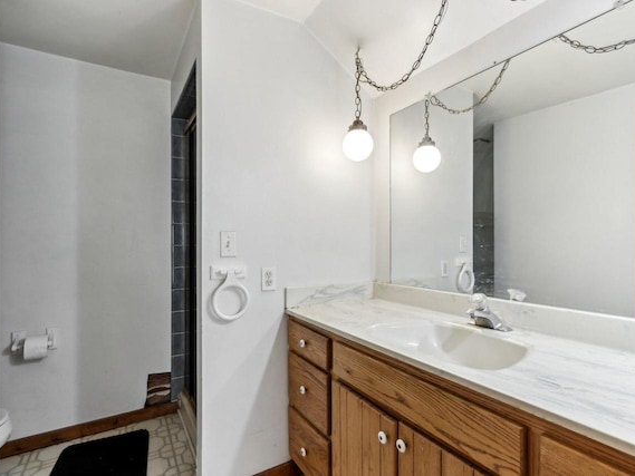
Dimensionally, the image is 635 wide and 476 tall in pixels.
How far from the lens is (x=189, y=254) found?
243cm

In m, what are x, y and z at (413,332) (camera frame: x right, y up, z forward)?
(0.41, -0.40, 1.38)

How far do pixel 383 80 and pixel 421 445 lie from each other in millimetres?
1723

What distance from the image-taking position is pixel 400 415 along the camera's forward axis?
1019mm

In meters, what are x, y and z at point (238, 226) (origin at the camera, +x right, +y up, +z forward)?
(-0.37, 0.05, 1.57)

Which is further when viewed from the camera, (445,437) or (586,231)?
(586,231)

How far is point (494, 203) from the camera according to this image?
1.43 m

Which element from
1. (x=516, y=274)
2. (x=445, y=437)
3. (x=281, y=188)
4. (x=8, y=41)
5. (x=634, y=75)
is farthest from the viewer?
(x=8, y=41)

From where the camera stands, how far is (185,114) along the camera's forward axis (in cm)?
236

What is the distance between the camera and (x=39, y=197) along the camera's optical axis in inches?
81.3

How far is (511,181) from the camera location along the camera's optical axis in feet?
4.49

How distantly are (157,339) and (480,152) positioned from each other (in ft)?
7.76

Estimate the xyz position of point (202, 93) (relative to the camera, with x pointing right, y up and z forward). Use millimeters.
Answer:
(-512, 650, 1494)

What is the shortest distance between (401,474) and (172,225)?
2.12 metres

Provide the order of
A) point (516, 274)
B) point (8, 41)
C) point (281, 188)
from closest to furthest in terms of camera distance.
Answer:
point (516, 274)
point (281, 188)
point (8, 41)

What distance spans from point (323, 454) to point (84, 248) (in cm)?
192

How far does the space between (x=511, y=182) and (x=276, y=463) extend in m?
1.72

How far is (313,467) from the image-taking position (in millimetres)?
1460

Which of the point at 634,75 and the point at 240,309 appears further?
the point at 240,309

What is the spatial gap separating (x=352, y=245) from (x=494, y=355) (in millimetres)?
924

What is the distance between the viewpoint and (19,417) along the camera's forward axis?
2.00m

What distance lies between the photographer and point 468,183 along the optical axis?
1.57m

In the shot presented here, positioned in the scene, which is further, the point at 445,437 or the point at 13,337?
the point at 13,337
